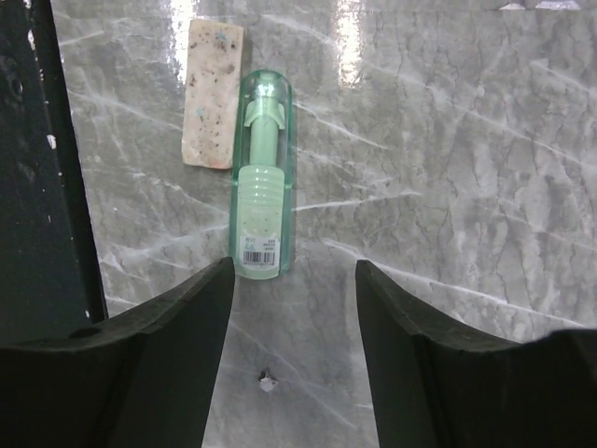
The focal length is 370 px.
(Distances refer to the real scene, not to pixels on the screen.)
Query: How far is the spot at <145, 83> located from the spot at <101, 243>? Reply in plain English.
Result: Straight-line distance, the spot at <145, 83> to the spot at <101, 243>: 73 mm.
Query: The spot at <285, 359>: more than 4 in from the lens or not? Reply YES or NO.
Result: YES
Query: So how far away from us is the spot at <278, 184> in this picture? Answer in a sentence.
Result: The range from the camera to the spot at <278, 184> is 150 mm.
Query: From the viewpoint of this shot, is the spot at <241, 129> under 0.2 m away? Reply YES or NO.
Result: YES
